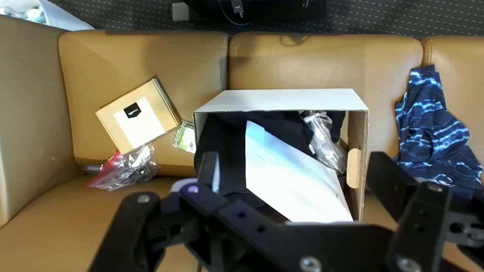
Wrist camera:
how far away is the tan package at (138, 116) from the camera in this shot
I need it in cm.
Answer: Approximately 89.4cm
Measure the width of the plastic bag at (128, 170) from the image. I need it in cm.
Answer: Approximately 13.1cm
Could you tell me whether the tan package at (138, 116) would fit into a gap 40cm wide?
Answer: Yes
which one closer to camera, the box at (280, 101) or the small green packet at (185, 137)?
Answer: The box
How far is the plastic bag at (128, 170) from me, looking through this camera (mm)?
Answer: Approximately 971mm
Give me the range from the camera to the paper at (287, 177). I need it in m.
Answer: Approximately 0.601m
